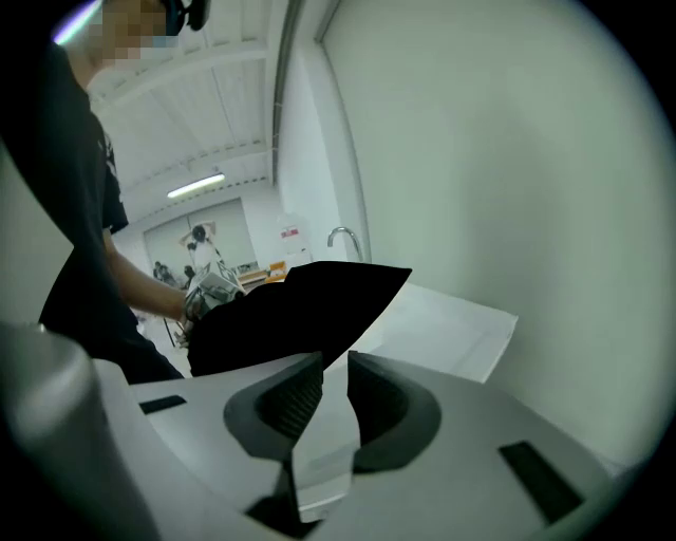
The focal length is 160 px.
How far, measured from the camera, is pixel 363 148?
2.257 ft

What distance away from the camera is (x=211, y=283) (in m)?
0.227

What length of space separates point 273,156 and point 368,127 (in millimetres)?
2689

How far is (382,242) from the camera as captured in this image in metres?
0.794

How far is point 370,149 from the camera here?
652mm

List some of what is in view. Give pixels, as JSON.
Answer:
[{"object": "bag", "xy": [284, 312]}]

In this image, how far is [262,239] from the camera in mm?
3931

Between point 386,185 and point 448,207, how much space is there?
1.040ft

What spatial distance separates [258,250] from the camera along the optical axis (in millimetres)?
3956

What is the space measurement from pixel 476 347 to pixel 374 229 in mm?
700

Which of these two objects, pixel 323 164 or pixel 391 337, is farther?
pixel 323 164

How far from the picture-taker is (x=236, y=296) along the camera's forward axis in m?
0.259

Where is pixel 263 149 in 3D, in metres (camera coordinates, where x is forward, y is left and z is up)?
(2.207, 1.274, 2.094)

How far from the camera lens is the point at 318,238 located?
1315 mm

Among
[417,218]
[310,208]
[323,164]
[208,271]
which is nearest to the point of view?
[208,271]

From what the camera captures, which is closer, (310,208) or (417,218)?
(417,218)

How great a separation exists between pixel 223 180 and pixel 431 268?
442.0 centimetres

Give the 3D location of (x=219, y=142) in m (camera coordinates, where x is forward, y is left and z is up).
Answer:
(1.720, 1.835, 2.002)
